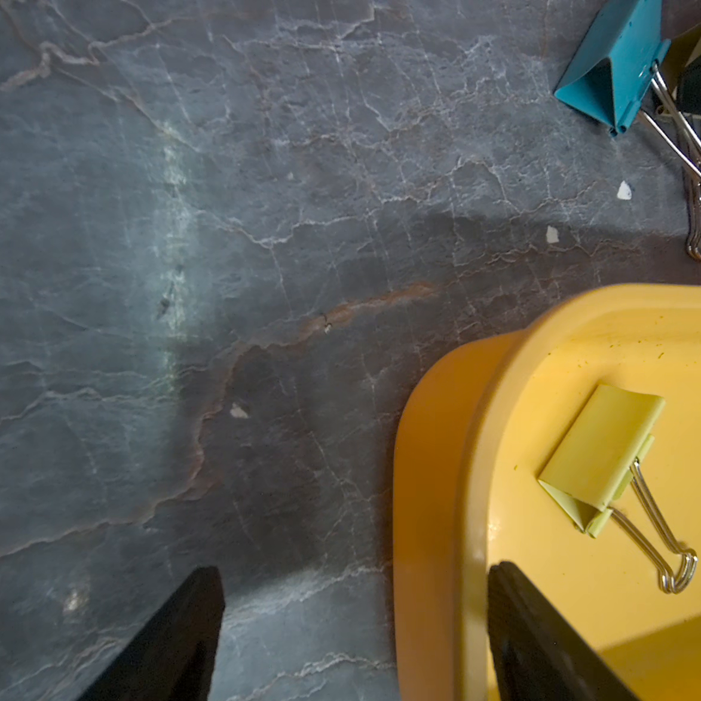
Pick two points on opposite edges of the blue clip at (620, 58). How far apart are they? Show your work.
Real size ≈ 3.3 cm
Edges: (583, 38), (650, 74)
Size in the image = √((650 - 583)² + (74 - 38)²) = 76 px
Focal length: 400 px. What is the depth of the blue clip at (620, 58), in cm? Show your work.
Depth = focal length × real size / size in the image = 400 × 3.3 / 76 = 17.4 cm
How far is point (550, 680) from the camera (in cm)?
6.6
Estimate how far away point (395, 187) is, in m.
0.149
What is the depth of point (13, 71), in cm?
11.2
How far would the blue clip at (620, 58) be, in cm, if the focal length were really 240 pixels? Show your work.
Depth = focal length × real size / size in the image = 240 × 3.3 / 76 = 10.4 cm
